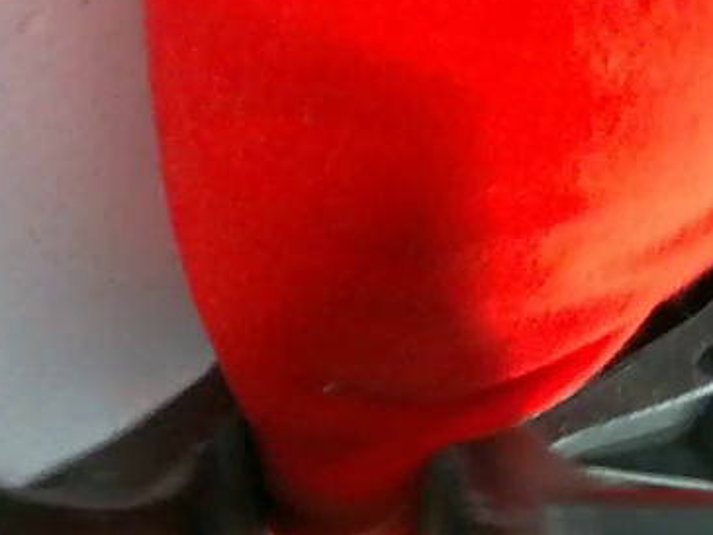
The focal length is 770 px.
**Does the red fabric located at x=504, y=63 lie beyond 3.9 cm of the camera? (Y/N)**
Y

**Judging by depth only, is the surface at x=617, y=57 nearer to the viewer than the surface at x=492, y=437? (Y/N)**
Y

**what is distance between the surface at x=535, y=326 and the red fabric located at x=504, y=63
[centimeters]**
approx. 3.3 cm

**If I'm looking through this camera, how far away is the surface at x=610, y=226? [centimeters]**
approx. 8.2 cm

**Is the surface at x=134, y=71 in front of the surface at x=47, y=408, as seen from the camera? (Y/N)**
Y

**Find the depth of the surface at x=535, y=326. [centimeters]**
approx. 8.9 cm

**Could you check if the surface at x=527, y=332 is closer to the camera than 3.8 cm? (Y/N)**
N

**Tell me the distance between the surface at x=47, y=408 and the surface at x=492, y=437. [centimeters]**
approx. 6.5 cm

